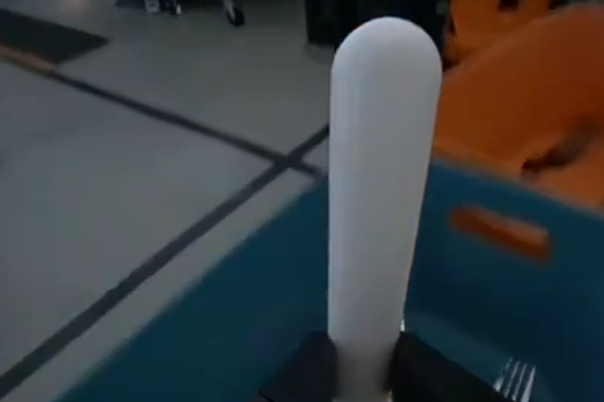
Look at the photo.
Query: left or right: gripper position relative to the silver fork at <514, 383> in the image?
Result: Left.
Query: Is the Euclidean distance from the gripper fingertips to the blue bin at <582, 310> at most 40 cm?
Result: Yes.
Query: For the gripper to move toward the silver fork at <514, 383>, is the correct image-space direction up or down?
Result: Down.
